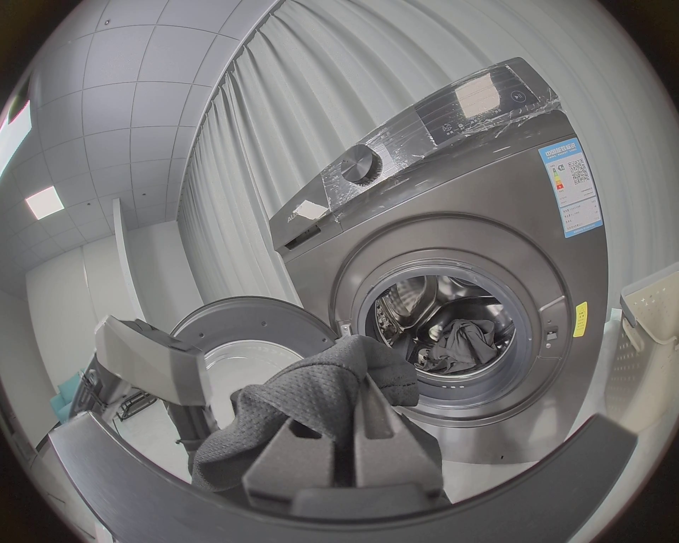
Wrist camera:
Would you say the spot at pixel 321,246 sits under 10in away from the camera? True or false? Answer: false
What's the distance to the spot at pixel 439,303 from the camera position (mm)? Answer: 552mm
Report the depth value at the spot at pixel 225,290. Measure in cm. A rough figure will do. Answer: 216cm
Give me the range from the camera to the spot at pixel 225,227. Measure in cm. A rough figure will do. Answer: 170cm
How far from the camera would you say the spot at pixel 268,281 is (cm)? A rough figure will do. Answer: 145cm
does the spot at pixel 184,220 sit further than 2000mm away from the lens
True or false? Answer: true
